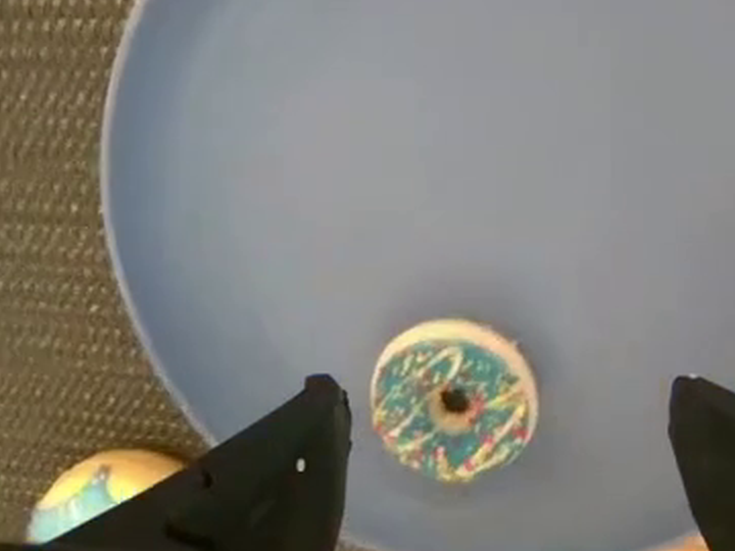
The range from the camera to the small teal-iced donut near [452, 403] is 192 mm.
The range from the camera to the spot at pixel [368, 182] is 188 mm.
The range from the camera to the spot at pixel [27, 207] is 235 mm.
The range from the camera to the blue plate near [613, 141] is 159 mm.
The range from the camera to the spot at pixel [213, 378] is 203 mm.
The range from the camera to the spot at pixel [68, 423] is 263 mm.
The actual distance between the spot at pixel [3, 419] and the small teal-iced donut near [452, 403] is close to 184 mm.
